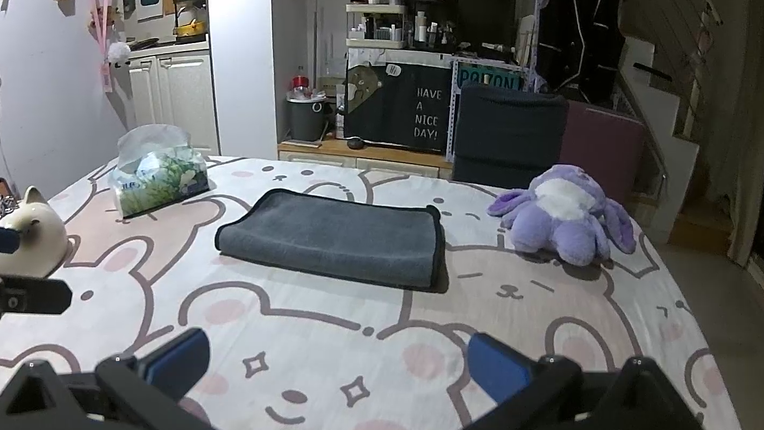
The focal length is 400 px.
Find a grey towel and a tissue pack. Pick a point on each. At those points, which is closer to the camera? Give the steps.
Grey towel: pixel (394, 247), depth ≈ 53.6 cm
Tissue pack: pixel (158, 169), depth ≈ 63.6 cm
Depths: 53.6 < 63.6
Closer to the camera: grey towel
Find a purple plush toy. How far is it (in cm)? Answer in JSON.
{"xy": [565, 213], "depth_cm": 51.1}
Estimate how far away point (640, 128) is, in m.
1.50
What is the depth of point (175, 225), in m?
0.61
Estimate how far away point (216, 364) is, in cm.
37.5
